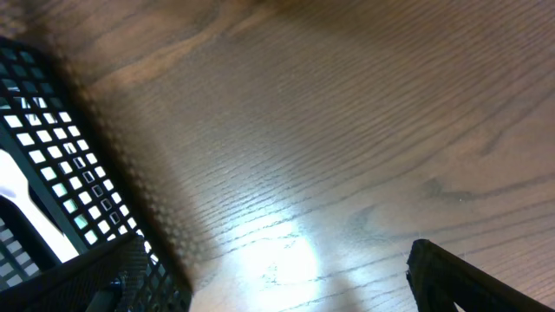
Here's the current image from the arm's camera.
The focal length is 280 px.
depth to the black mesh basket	19.2 centimeters
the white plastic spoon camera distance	24.1 centimeters
